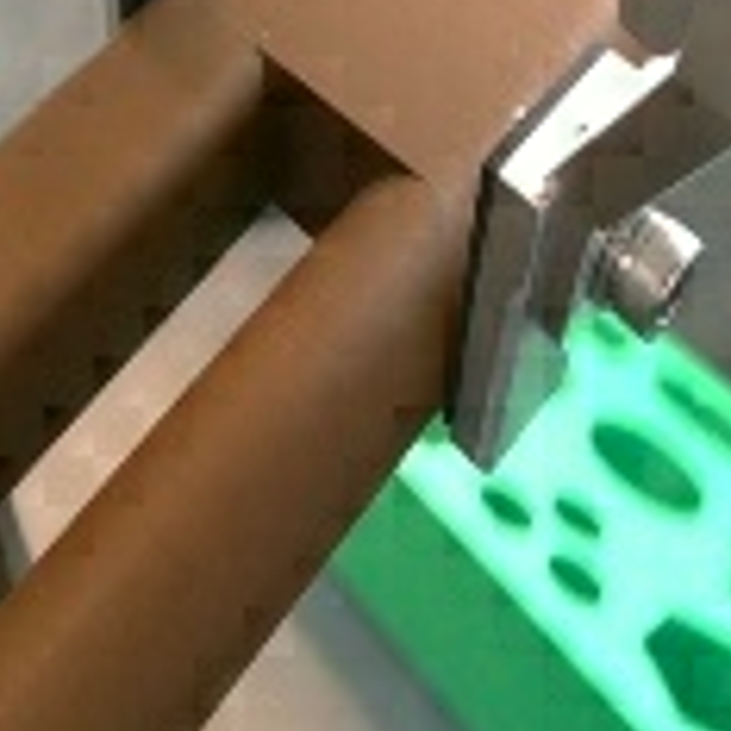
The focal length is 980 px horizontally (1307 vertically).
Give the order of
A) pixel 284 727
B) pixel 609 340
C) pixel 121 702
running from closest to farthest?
pixel 121 702
pixel 284 727
pixel 609 340

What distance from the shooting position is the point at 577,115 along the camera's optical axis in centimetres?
11.6

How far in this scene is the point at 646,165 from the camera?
0.12 m

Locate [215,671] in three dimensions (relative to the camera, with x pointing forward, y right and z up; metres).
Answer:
(0.110, -0.017, -0.026)

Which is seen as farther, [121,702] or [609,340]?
[609,340]

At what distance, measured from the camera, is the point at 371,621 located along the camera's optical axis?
1.226 ft

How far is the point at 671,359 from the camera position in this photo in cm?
51.4

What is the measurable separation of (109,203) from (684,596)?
294 millimetres

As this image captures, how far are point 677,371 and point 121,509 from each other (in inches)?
17.25

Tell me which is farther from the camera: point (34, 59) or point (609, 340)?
point (609, 340)

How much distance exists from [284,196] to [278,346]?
0.04 metres

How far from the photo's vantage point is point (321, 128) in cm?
14.1

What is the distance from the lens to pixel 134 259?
0.13 m

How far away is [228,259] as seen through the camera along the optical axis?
1.746ft

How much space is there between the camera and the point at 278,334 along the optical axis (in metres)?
0.12

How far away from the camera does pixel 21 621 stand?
0.339 feet

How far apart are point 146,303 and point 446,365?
43 millimetres

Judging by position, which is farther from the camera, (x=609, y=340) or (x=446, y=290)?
(x=609, y=340)

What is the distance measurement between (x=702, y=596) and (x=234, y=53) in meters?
0.29

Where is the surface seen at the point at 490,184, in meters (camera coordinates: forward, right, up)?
(0.118, 0.015, 0.016)

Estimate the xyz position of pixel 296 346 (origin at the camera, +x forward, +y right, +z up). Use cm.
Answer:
(12.0, -0.9, 0.2)

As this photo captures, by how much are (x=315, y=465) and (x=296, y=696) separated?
0.23 m

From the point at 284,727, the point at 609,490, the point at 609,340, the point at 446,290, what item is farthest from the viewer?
the point at 609,340
